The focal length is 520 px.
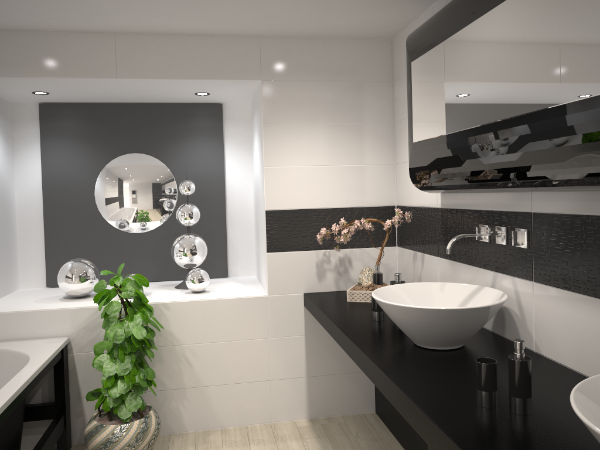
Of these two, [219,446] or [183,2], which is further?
[219,446]

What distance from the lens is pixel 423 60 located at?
2399mm

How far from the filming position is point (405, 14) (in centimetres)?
302

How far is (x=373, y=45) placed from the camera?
3.48 m

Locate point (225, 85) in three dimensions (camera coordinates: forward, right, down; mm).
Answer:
(3495, -499, -822)

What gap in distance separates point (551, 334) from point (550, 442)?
72 cm

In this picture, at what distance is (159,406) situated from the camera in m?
3.29

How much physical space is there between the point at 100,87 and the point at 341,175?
1696 mm

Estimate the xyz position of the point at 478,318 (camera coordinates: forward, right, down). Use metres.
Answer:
(2.00, 0.69, 0.43)

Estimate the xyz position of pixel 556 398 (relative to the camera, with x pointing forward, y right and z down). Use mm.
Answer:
(1613, 798, 591)

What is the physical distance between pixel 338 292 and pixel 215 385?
3.27 feet

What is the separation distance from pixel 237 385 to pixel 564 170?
2504 mm

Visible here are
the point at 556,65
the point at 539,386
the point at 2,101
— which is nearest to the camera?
the point at 556,65

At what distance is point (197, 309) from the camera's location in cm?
331

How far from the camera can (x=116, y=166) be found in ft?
13.0

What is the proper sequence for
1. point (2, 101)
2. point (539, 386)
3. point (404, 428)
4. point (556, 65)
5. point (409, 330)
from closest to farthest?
1. point (556, 65)
2. point (539, 386)
3. point (409, 330)
4. point (404, 428)
5. point (2, 101)

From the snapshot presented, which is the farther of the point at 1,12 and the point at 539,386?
the point at 1,12

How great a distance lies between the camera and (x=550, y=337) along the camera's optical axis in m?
1.98

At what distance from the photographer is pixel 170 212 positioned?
4.06m

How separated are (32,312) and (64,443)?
801 millimetres

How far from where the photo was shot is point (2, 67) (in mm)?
3082

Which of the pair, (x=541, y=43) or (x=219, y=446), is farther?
(x=219, y=446)

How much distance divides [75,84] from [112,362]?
1.75 meters
